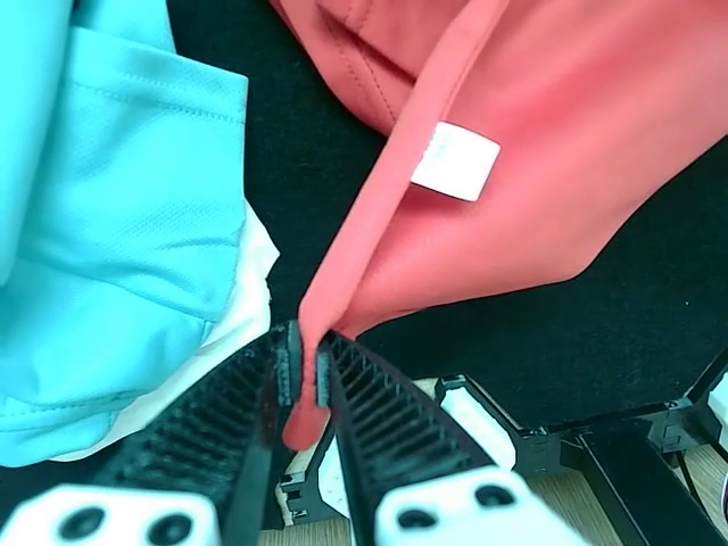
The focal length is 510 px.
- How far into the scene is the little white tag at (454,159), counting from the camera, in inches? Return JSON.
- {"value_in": 5.7}
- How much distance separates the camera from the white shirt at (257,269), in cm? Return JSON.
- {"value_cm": 21.6}
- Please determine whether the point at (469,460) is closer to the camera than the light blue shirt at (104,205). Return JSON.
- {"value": true}
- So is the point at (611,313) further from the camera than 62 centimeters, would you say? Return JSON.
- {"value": false}
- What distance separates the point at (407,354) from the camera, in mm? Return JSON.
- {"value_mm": 254}
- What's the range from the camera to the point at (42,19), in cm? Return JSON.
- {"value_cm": 14.0}
